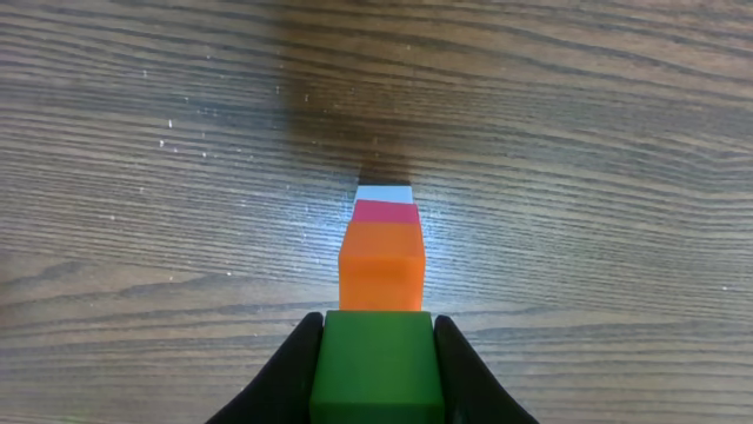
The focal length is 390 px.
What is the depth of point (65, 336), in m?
0.225
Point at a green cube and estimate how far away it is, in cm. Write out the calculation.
Position in the image: (378, 384)
Opposite edges: (317, 367), (438, 367)
Apparent size = 438 − 317 = 121 px
True size ≈ 2.6 cm
Depth = focal length × true size / apparent size = 390 × 2.6 / 121 = 8.4 cm
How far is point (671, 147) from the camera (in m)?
0.174
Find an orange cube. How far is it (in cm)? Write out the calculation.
Position in the image: (382, 257)
Opposite edges: (339, 266), (424, 266)
Apparent size = 424 − 339 = 85 px
True size ≈ 2.6 cm
Depth = focal length × true size / apparent size = 390 × 2.6 / 85 = 11.9 cm
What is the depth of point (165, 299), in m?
0.213
